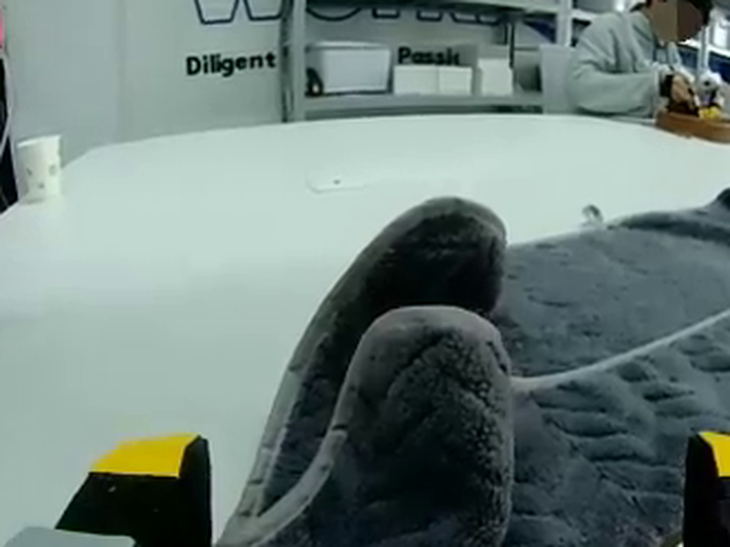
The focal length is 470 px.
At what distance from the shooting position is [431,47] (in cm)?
271.2

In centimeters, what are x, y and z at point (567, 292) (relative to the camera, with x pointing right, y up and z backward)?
(13.1, -1.4, -28.3)

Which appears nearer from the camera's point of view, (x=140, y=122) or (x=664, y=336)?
(x=664, y=336)

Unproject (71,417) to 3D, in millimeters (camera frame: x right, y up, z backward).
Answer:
(-150, -74, -193)

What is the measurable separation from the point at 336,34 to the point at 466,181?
2.385 meters

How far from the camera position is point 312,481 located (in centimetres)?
14.5

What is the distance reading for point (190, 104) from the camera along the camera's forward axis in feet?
8.034

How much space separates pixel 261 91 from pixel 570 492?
2743mm

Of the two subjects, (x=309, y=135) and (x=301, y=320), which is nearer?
(x=301, y=320)

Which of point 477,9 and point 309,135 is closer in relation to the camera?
point 309,135

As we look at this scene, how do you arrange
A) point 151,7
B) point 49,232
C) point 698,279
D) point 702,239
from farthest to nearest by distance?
1. point 151,7
2. point 49,232
3. point 702,239
4. point 698,279

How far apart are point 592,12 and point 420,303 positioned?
126.40 inches

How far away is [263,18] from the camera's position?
2369mm

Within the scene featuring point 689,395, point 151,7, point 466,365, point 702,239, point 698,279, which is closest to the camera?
point 466,365

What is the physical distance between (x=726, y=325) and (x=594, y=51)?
138.8 cm

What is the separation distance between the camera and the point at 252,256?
1.200 feet

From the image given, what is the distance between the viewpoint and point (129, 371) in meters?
0.230

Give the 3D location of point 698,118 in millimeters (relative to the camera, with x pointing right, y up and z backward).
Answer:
(932, 435, -1020)

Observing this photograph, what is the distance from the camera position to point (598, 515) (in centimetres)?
13.3

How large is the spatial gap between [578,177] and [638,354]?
0.409 meters

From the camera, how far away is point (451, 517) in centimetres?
12.4

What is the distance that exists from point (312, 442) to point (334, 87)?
2.358 metres

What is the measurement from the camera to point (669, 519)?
0.122 metres
